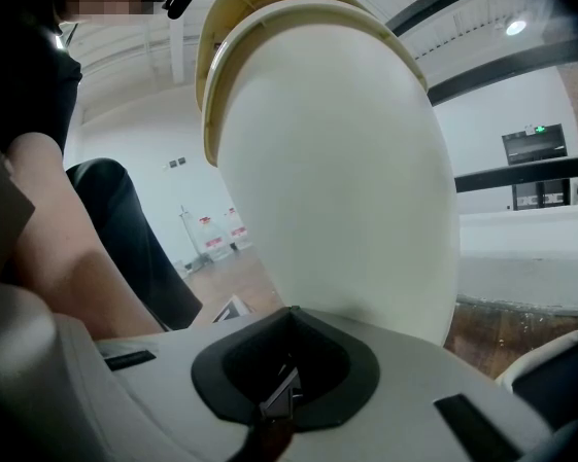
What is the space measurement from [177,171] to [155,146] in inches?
21.29

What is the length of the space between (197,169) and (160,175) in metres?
0.523

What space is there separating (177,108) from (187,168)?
104.9 cm

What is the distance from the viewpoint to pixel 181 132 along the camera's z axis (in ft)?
5.773

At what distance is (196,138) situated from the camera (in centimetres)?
185.6

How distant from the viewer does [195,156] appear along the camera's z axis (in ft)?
6.126

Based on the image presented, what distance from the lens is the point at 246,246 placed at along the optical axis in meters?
1.993

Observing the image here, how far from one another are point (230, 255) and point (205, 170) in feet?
4.034

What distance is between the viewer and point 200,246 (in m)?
1.882

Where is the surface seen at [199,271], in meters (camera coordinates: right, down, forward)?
(-1.052, 0.474, 1.660)

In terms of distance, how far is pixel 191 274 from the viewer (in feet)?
5.437

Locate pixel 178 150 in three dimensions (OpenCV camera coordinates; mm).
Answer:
(-1547, -1119, 1768)

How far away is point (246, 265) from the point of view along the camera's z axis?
1186mm

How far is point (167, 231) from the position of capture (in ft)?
5.664

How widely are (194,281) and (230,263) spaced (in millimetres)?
389

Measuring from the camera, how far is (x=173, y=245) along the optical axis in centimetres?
175.3

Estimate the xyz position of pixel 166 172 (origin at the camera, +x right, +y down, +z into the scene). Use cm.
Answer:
(-166.2, -78.8, 171.5)
